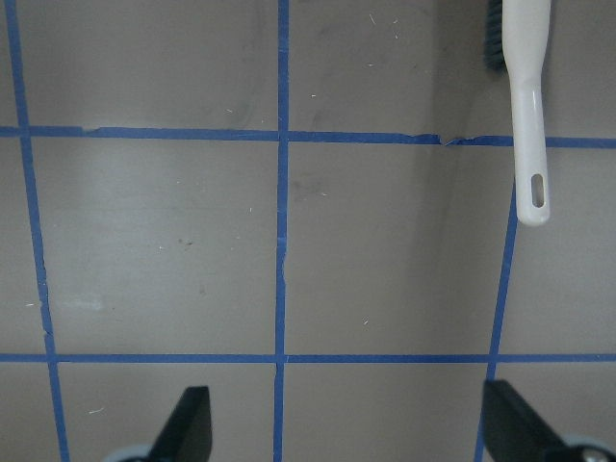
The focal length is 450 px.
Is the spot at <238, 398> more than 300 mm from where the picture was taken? Yes
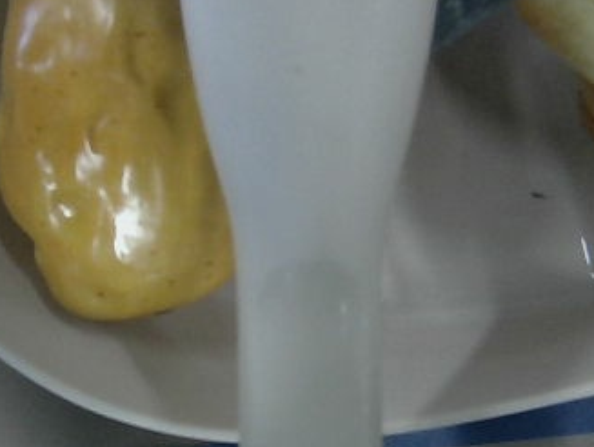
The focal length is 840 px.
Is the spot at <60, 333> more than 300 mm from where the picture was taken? No
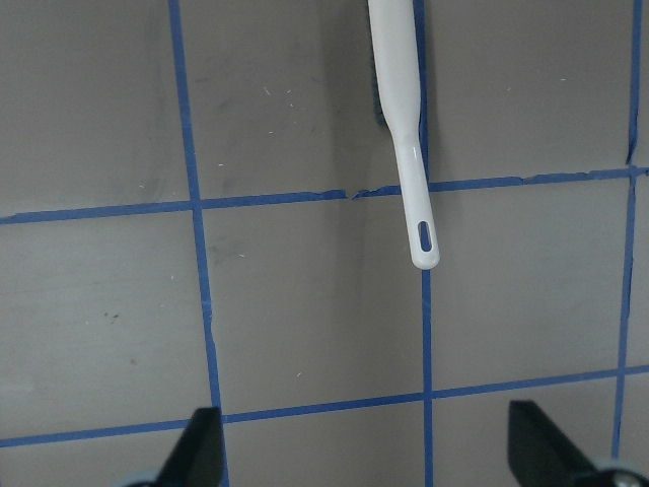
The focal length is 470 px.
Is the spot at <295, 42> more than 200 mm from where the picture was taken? Yes
